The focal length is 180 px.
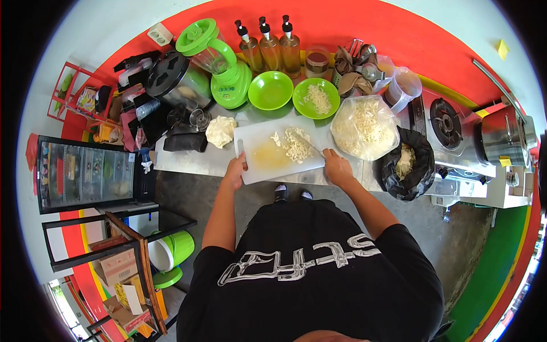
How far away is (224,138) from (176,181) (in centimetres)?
118.5

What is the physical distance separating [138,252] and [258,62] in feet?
4.134

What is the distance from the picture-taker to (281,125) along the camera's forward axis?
625 millimetres

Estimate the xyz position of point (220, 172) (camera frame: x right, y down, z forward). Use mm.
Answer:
(-262, -5, 686)

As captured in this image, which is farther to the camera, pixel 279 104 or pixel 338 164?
pixel 279 104

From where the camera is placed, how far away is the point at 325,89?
615mm

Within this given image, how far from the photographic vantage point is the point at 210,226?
1.404ft

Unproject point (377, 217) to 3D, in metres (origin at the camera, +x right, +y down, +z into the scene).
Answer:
(0.242, 0.116, 0.399)

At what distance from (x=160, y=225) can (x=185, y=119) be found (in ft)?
5.085

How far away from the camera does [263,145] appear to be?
0.609m

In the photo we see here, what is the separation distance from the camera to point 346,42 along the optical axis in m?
0.453

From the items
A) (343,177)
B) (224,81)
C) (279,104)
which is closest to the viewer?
(343,177)

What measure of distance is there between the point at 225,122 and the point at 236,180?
0.794 ft

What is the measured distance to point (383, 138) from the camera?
1.665 feet

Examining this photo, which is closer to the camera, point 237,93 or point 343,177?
point 343,177

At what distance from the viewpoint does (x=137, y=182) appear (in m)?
1.280

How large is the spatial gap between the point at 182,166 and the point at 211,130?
0.750 ft

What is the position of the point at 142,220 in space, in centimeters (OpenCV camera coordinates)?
(-142.3, 47.6, 127.3)

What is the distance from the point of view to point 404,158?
1.796 ft

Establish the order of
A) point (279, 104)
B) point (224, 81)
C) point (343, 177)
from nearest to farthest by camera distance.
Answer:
point (343, 177), point (224, 81), point (279, 104)

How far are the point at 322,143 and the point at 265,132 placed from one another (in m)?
0.211

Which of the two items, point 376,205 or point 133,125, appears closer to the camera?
point 376,205

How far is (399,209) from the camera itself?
127.8 cm
